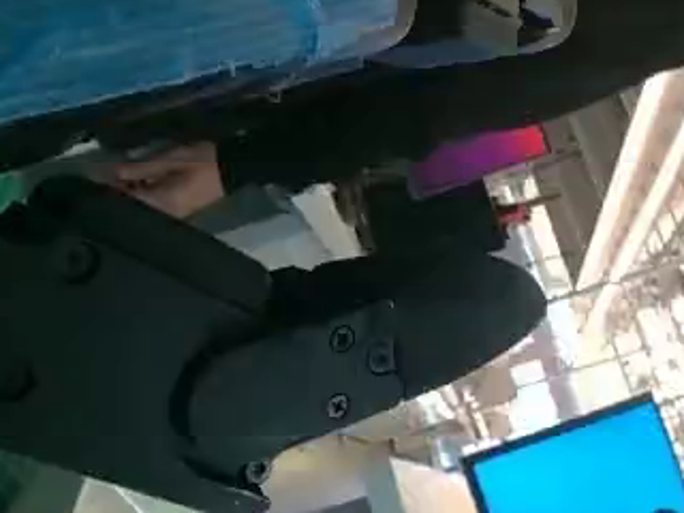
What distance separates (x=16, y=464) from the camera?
0.38m

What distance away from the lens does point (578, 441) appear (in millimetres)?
1508

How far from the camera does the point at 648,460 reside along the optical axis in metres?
1.49

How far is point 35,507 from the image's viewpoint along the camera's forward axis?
0.33 m

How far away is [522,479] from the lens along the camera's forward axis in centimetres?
149.5

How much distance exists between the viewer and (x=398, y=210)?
7.928 ft

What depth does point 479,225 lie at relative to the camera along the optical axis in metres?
2.36
